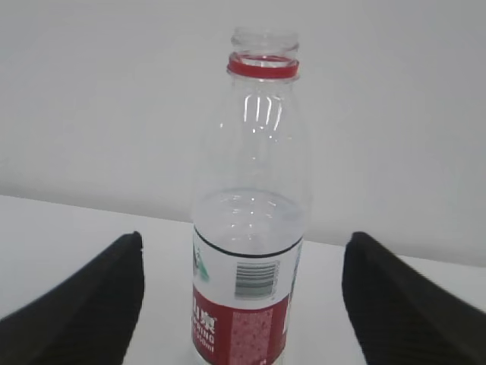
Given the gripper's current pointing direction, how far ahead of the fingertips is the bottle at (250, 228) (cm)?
5.3 centimetres
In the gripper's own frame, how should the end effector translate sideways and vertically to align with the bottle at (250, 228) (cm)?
right: 0.6 centimetres, then down: 2.8 centimetres
